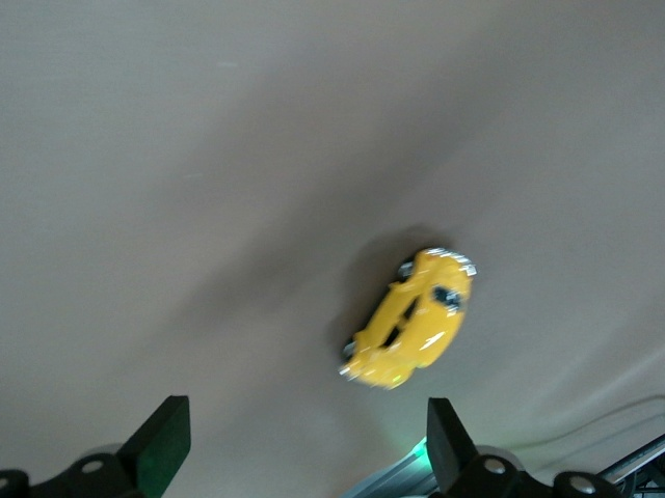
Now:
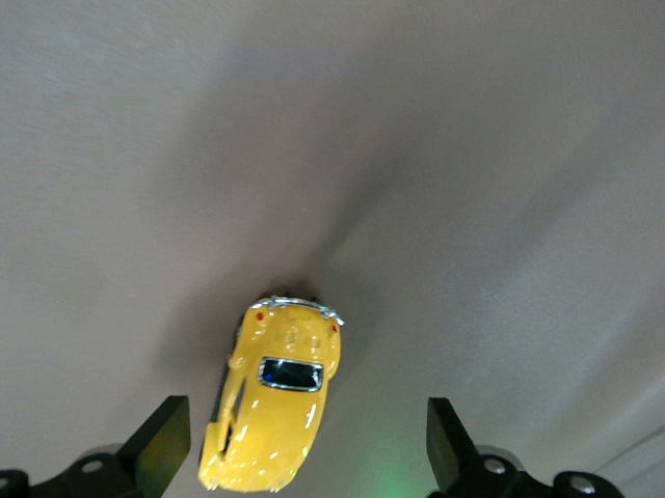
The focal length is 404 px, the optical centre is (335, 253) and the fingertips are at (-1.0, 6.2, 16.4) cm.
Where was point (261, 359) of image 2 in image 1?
[430, 285]
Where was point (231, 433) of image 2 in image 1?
[399, 331]
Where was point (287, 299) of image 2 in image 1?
[443, 252]
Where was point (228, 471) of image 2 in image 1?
[378, 361]
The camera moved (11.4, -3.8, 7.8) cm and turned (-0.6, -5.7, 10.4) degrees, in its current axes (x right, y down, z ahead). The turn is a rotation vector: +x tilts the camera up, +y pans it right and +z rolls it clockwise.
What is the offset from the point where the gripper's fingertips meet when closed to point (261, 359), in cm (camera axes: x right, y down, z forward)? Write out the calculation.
In image 1: (430, 285)
Lens distortion: small
Corrected for the turn = (430, 285) rotated by (0.6, 5.7, -10.4) degrees = (477, 260)
Parallax in x = 477 - 261 = 216 px
Pixels from centre = 477 - 335 = 142 px
Depth = (focal length · move right - pixels from centre · move ahead) / parallax = (404 · 11.4 - 142 · 7.8) / 216 = (4605.6 - 1107.6) / 216 = 3498 / 216 = 16.2 cm
Right of the camera = (x - centre x) · depth / focal length = (261 - 335) · 16.2 / 404 = -3.0 cm
Down from the camera = (y - centre y) · depth / focal length = (359 - 253) · 16.2 / 404 = 4.3 cm
From the fingertips = (right, down, depth) - fingertips = (-3.0, 4.3, 16.2) - (-1.0, 6.2, 16.4) = (-2.0, -1.9, -0.2) cm
Between the fingers? no
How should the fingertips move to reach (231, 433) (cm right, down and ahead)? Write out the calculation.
In image 1: (399, 331)
Lens distortion: small
Corrected for the turn = (399, 331) rotated by (0.6, 5.7, -10.4) degrees = (454, 312)
Parallax in x = 454 - 231 = 223 px
Pixels from centre = 454 - 335 = 119 px
Depth = (focal length · move right - pixels from centre · move ahead) / parallax = (404 · 11.4 - 119 · 7.8) / 223 = (4605.6 - 928.2) / 223 = 3677.4 / 223 = 16.5 cm
Right of the camera = (x - centre x) · depth / focal length = (231 - 335) · 16.5 / 404 = -4.2 cm
Down from the camera = (y - centre y) · depth / focal length = (433 - 253) · 16.5 / 404 = 7.4 cm
From the fingertips = (right, down, depth) - fingertips = (-4.2, 7.4, 16.5) - (-1.0, 6.2, 16.4) = (-3.2, 1.2, 0.1) cm
Between the fingers? maybe
